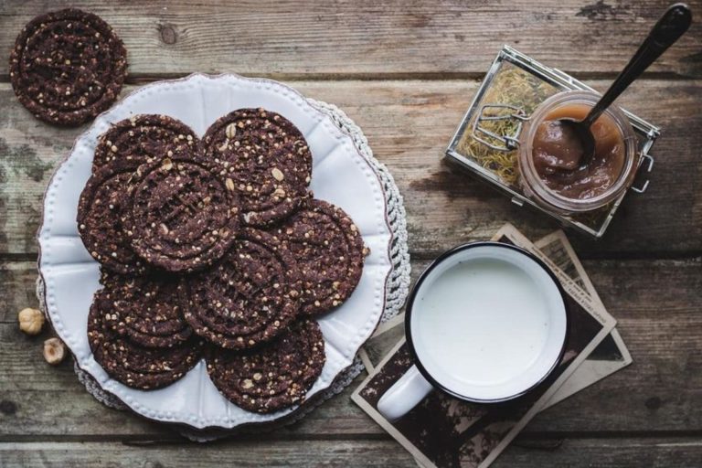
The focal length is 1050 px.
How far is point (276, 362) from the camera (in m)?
0.629
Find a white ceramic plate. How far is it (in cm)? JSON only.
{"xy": [326, 184], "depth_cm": 63.9}
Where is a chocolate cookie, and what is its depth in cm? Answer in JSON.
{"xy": [245, 293], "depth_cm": 61.2}
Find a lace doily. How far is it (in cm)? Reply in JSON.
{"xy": [388, 313], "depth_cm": 66.1}
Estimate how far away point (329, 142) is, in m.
0.639
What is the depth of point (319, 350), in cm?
62.7
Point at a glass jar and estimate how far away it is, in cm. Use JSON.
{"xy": [538, 183], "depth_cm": 62.0}
